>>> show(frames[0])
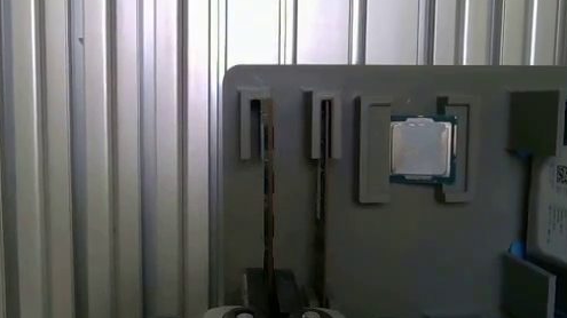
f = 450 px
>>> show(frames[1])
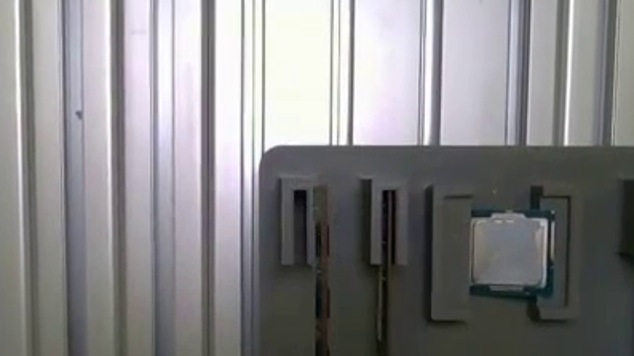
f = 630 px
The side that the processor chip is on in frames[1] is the right.
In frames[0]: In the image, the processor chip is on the right.
